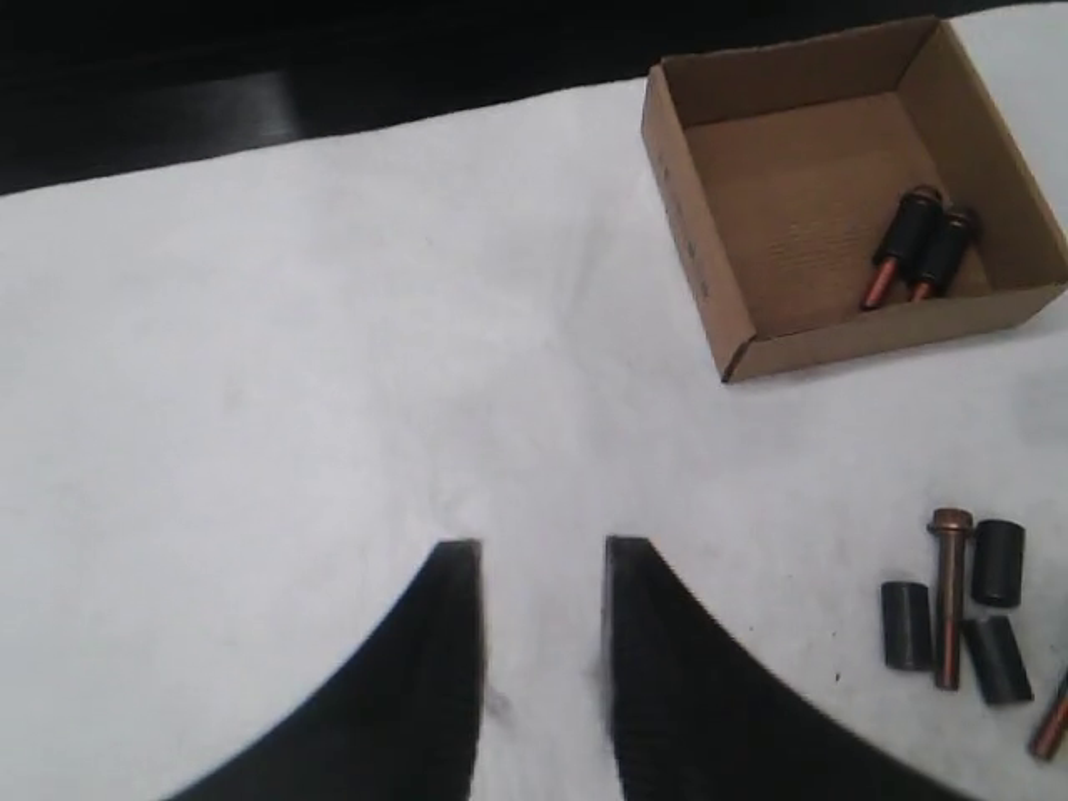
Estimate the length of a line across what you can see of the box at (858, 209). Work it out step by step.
Actual span ~ 15.8 cm
Opposite edges: (824, 38), (887, 352)
Span in the image = sqrt((887 - 824)**2 + (352 - 38)**2) = 320 px
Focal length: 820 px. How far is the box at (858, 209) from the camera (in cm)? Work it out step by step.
Depth = focal length * actual span / span in the image = 820 * 15.8 / 320 = 40.5 cm
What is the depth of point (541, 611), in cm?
35.2
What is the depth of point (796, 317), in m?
0.40
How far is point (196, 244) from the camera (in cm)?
42.3
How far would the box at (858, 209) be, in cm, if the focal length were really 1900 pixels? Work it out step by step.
Depth = focal length * actual span / span in the image = 1900 * 15.8 / 320 = 93.8 cm
